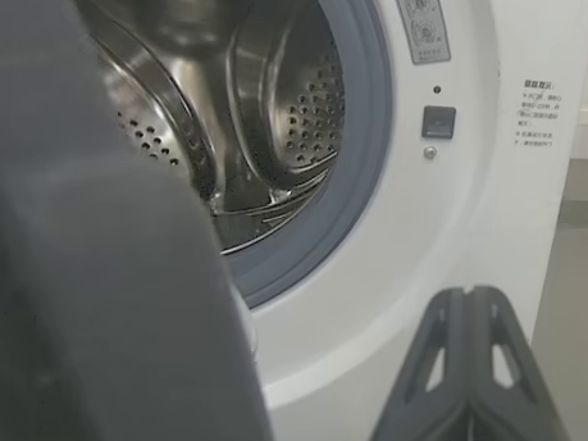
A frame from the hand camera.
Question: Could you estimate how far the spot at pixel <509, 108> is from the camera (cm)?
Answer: Around 37.5 cm

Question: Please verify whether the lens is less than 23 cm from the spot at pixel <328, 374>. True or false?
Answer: False

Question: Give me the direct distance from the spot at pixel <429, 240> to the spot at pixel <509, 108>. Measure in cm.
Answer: Around 11.2 cm

